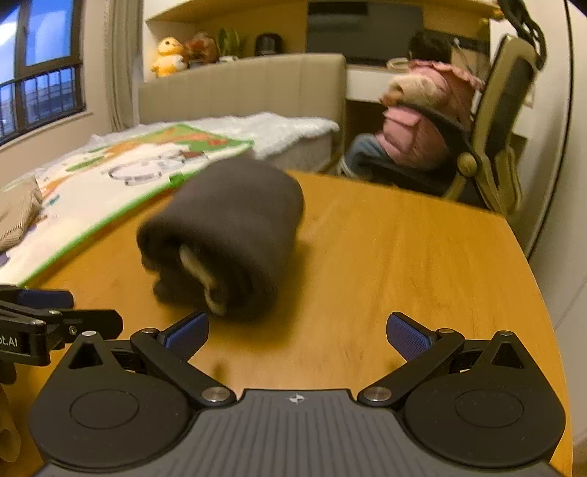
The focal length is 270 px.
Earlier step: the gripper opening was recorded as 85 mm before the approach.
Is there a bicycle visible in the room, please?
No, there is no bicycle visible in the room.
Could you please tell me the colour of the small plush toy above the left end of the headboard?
Yellow, with some orange
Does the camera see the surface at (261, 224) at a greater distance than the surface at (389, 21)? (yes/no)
No
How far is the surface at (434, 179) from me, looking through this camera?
642 millimetres from the camera.
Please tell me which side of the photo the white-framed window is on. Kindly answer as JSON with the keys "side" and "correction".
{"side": "left", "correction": "The window frame is dark, not white."}
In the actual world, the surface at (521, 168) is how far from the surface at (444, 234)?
It's about 1024 millimetres.
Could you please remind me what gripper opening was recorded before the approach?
The recorded gripper opening was 85 mm.
